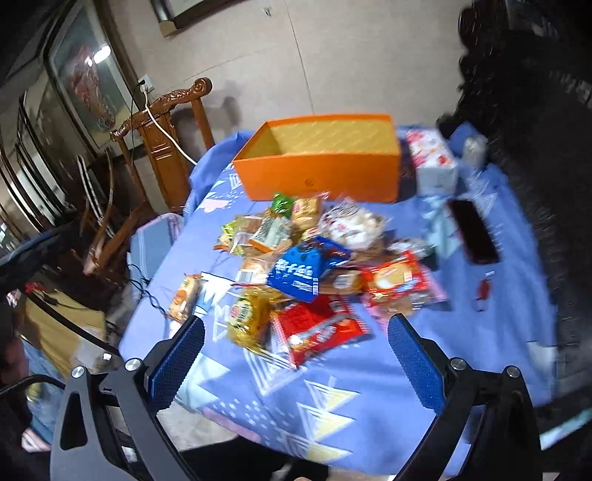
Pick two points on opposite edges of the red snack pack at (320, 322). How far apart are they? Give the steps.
Real span: about 10.2 cm
Edges: (281, 341), (349, 309)
Span in pixels = sqrt((349 - 281)^2 + (341 - 309)^2) = 75 px
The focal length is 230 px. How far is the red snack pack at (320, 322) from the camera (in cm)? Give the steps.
Distance from the camera = focal length * real span / span in pixels = 230 * 10.2 / 75 = 31.3 cm
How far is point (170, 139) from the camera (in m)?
0.64
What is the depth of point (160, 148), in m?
0.73
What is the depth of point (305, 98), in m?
0.60
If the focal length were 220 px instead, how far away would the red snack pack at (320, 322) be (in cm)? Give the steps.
Distance from the camera = focal length * real span / span in pixels = 220 * 10.2 / 75 = 29.9 cm
